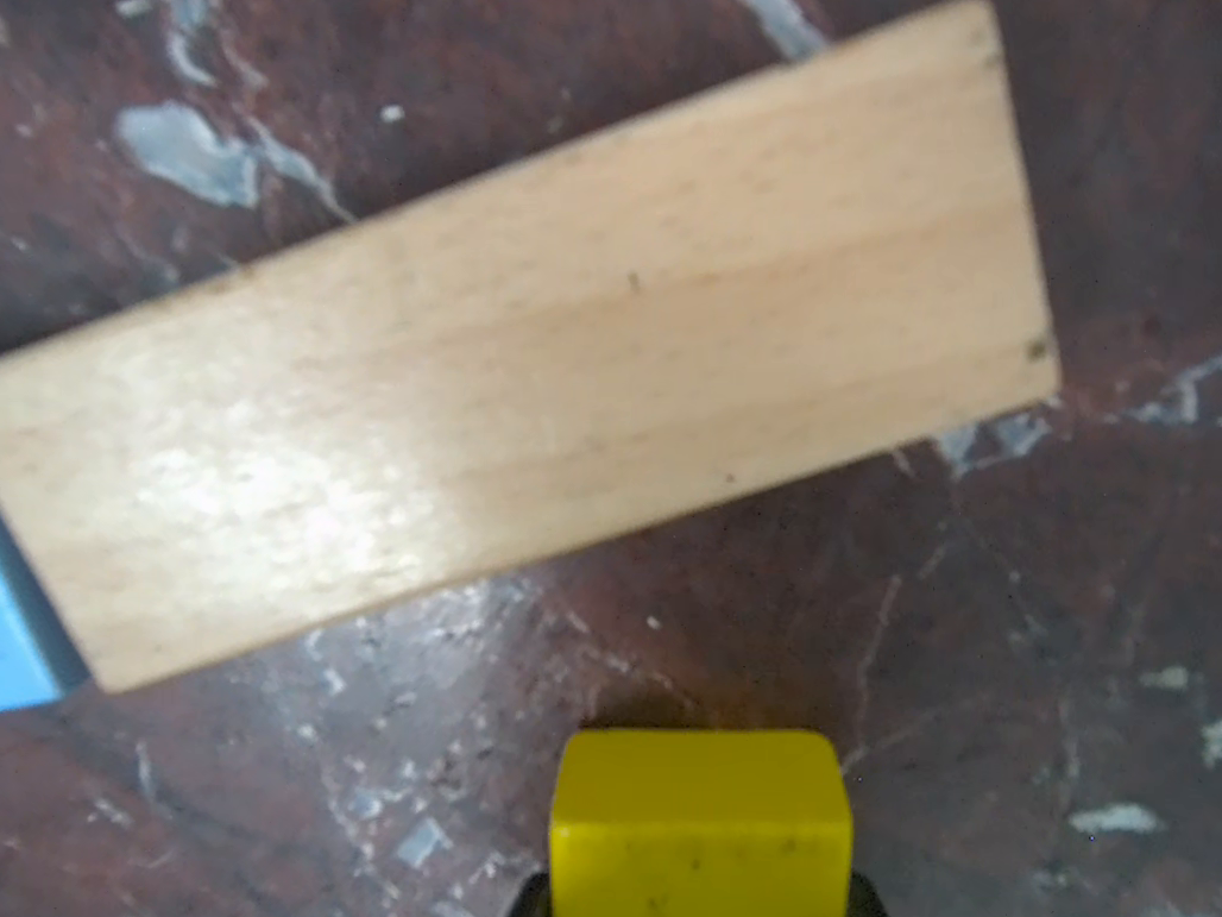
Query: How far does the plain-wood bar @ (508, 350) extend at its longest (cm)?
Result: about 8.9 centimeters
